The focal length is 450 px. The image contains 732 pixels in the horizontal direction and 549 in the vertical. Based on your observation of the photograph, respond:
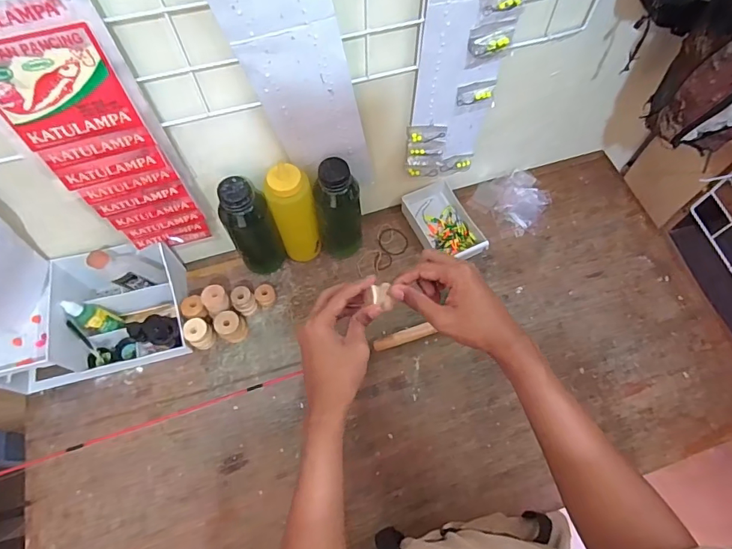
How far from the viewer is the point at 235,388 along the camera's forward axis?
641 millimetres

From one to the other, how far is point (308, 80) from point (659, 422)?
0.630m

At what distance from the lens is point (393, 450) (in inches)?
23.89

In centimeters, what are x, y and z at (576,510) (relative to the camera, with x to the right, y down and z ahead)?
(17.9, 20.0, 38.2)

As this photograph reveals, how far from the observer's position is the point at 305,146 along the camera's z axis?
1.830ft

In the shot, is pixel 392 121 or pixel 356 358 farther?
pixel 392 121

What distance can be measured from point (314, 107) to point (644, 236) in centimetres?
56.8

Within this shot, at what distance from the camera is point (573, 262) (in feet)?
2.328

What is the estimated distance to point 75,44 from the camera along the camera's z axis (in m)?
0.363

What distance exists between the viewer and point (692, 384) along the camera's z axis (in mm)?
625

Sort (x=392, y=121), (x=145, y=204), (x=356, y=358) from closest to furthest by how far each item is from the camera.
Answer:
(x=356, y=358) < (x=145, y=204) < (x=392, y=121)

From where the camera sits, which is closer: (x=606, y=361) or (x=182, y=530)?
(x=182, y=530)

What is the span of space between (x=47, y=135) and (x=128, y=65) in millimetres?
95

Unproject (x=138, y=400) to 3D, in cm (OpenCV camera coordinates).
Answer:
(-31.2, 17.3, 63.8)

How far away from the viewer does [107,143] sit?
44.2cm

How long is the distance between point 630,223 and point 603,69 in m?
0.258

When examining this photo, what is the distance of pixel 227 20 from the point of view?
38.3 cm

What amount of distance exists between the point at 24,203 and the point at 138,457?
344mm

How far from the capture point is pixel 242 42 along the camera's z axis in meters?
0.409

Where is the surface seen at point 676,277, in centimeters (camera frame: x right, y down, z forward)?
(48.9, 0.5, 69.2)

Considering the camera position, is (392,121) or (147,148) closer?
(147,148)

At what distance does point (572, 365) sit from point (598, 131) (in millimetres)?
396

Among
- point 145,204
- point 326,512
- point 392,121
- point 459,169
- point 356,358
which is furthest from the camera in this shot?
point 459,169
